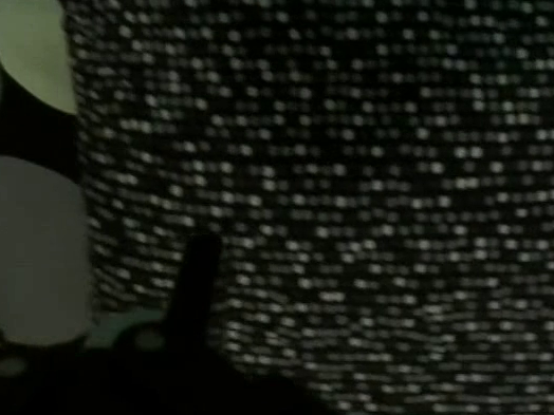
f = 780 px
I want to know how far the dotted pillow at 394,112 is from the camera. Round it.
0.34 m

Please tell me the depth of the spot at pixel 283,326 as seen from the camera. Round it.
0.37 m

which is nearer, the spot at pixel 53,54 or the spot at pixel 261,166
The spot at pixel 261,166

